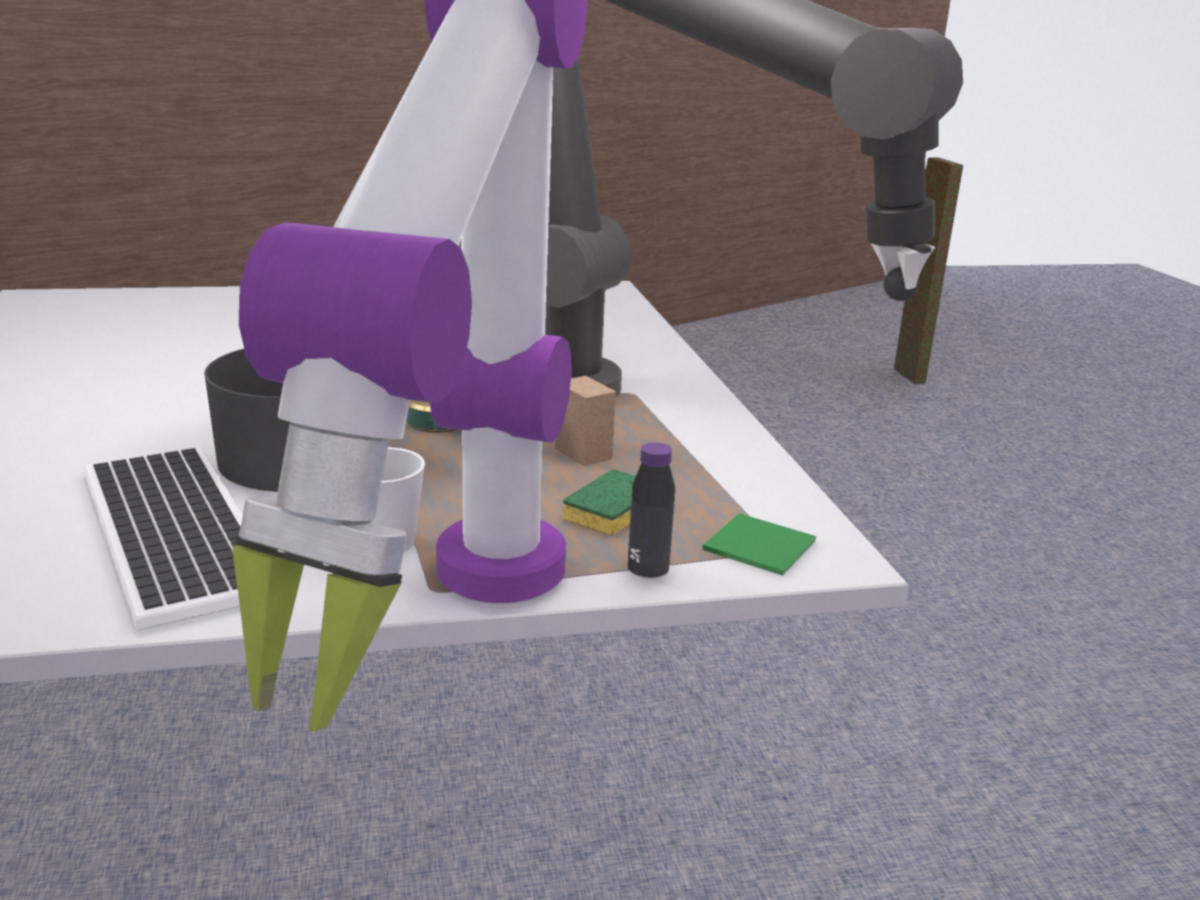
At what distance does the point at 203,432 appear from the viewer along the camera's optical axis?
134.1 centimetres

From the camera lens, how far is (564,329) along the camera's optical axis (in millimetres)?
1454

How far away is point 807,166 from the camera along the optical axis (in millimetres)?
5183

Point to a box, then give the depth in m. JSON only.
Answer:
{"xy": [588, 422], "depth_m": 1.271}

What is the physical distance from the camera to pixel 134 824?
1.933m

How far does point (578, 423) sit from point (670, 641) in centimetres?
137.5

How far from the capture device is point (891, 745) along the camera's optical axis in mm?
2227

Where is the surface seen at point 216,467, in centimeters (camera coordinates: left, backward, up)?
(45.1, -124.9, -2.1)

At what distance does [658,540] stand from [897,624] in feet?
5.895

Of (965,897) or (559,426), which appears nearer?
(559,426)

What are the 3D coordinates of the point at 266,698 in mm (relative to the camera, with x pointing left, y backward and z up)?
(206, -656, -154)

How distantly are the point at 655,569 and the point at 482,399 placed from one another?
0.256 m

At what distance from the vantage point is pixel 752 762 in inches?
85.00

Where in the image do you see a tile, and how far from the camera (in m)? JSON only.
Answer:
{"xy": [760, 543], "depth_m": 1.115}

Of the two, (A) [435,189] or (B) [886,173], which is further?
(B) [886,173]

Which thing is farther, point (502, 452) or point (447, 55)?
point (502, 452)

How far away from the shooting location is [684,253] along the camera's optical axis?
190.31 inches

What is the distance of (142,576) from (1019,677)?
2.083 metres

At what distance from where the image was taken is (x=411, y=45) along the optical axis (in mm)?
3642
